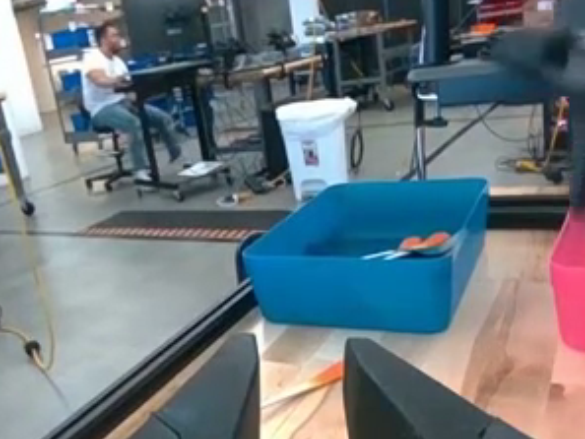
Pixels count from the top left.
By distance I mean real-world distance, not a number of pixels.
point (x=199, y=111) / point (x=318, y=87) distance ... 1.16 metres.
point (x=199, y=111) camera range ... 5.04 metres.
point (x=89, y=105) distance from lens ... 4.92 metres.
